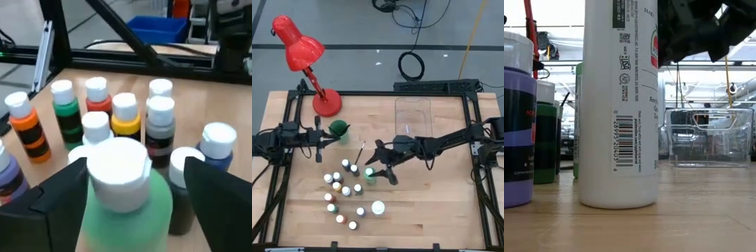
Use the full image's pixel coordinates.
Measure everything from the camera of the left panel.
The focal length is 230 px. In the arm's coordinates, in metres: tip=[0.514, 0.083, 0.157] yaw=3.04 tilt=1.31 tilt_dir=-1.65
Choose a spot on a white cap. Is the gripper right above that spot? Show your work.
White cap: at (116, 164)
Going straight down, the gripper lands at: (135, 166)
Gap right in the image ≈ -0.008 m
Gap up in the image ≈ -0.011 m
Image right, in the arm's axes = (cos(yaw), sin(yaw)) = (cos(3.04), sin(3.04)) = (-0.995, 0.101)
Image up, in the arm's axes = (-sin(yaw), cos(yaw)) = (-0.101, -0.995)
Move = gap right * image right + gap up * image up = -0.008 * (-0.995, 0.101) + (-0.011) * (-0.101, -0.995) = (0.009, 0.010) m
New position = tip + move = (0.514, 0.083) + (0.009, 0.010) = (0.523, 0.093) m
Distance to move = sqrt(0.009^2 + 0.010^2) = 0.013 m
Lined up (within 0.02 m)? 0.013 < 0.02, so yes
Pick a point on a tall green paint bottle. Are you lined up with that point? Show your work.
Tall green paint bottle: at (127, 209)
Going straight down, the gripper lands at: (135, 166)
Gap right in the image ≈ -0.005 m
Gap up in the image ≈ -0.020 m
Image right, in the arm's axes = (cos(yaw), sin(yaw)) = (cos(3.04), sin(3.04)) = (-0.995, 0.101)
Image up, in the arm's axes = (-sin(yaw), cos(yaw)) = (-0.101, -0.995)
Move = gap right * image right + gap up * image up = -0.005 * (-0.995, 0.101) + (-0.020) * (-0.101, -0.995) = (0.007, 0.019) m
New position = tip + move = (0.514, 0.083) + (0.007, 0.019) = (0.521, 0.102) m
Distance to move = sqrt(0.007^2 + 0.019^2) = 0.02025 m
Lined up (within 0.02 m)? 0.02025 >= 0.02, so no
